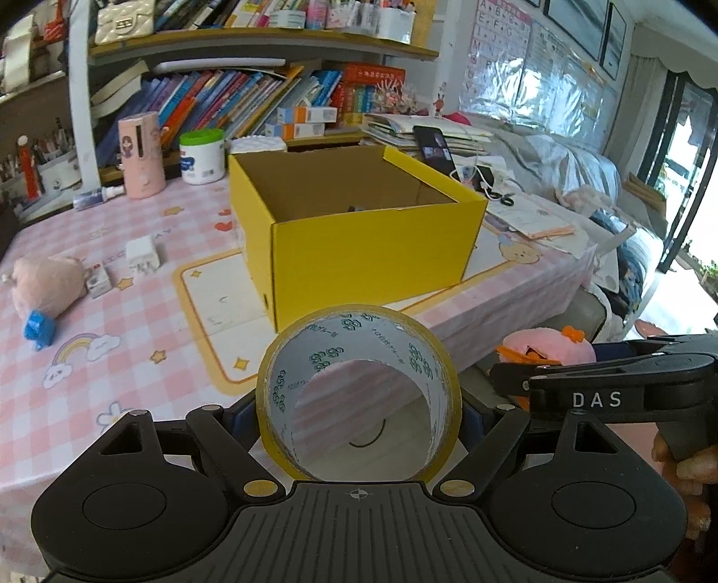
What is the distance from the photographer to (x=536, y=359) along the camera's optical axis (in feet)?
0.57

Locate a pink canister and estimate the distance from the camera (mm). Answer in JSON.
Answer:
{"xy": [142, 155], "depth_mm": 463}

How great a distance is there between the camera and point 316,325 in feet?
0.46

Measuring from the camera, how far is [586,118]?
1.96 metres

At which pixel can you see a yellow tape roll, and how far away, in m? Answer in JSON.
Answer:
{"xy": [287, 390], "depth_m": 0.139}

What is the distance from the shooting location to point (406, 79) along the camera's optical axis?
86.9 cm

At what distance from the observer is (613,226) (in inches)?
45.92

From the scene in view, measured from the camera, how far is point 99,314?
29.3 centimetres

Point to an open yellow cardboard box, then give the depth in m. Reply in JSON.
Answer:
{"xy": [373, 251], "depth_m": 0.299}

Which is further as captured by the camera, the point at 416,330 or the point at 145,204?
the point at 145,204

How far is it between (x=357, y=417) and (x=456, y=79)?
143.9 cm

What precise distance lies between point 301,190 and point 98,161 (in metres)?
0.53

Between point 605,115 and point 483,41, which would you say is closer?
point 483,41

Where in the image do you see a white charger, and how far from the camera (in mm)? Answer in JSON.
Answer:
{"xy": [144, 256], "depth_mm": 344}

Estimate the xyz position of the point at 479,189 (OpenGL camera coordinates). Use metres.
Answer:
(0.259, 0.266, -0.673)

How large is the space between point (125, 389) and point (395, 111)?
3.086 ft

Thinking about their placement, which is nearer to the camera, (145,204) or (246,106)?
(145,204)

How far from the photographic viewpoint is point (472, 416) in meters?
0.11

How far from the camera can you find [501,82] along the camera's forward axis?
1.31m

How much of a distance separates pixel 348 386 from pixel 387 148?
35.4 centimetres

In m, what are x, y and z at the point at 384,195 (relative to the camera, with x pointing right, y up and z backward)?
(0.037, 0.179, -0.503)

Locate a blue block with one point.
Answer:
[38, 330]

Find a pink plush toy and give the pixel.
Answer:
(47, 283)
